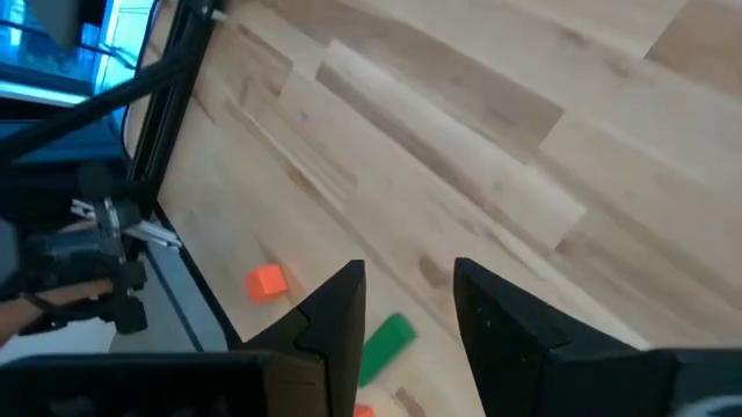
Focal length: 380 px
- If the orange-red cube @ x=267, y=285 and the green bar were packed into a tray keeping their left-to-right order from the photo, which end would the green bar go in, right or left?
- right
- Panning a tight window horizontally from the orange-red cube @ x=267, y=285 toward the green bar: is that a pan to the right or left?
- right
